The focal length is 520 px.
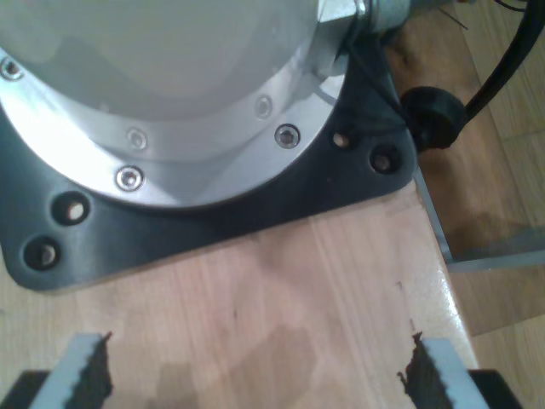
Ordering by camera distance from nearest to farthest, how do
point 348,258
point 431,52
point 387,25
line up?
point 387,25, point 348,258, point 431,52

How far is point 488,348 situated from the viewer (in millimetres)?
918

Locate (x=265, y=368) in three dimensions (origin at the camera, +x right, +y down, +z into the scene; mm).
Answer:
(-3, 56, 182)

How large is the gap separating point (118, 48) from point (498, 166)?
38.43 inches

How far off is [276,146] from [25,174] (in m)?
0.086

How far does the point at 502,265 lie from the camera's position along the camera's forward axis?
1.834 ft

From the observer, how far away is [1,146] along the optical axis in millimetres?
180

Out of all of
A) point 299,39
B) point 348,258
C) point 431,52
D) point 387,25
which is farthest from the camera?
point 431,52

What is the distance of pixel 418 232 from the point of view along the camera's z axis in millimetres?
194

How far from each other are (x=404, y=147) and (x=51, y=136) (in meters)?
0.123

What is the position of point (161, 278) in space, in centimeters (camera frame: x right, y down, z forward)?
(-3.9, 2.5, 18.3)

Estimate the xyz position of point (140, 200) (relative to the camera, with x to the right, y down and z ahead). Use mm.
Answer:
(-44, -3, 172)

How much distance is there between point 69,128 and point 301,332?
4.13 inches

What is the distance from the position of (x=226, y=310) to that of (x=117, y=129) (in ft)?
0.239

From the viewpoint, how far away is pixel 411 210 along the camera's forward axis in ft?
0.638

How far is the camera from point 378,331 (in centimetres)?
18.7

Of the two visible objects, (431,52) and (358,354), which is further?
(431,52)

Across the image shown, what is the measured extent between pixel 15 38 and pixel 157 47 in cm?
3.1

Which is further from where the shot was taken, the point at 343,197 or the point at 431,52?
the point at 431,52

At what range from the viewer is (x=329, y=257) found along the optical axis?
189 millimetres

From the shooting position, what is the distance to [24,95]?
173 mm

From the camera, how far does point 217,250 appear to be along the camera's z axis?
18.6 centimetres
